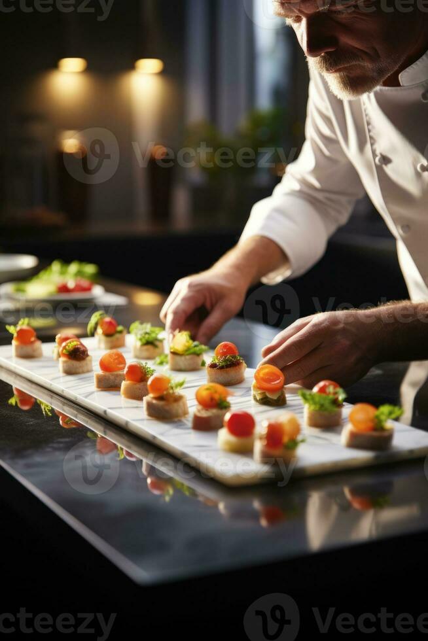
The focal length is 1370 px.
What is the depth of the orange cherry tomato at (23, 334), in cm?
169.5
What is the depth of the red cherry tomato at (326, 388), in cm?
138.1
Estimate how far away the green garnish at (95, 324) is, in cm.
182.5
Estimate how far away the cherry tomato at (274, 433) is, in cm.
125.6
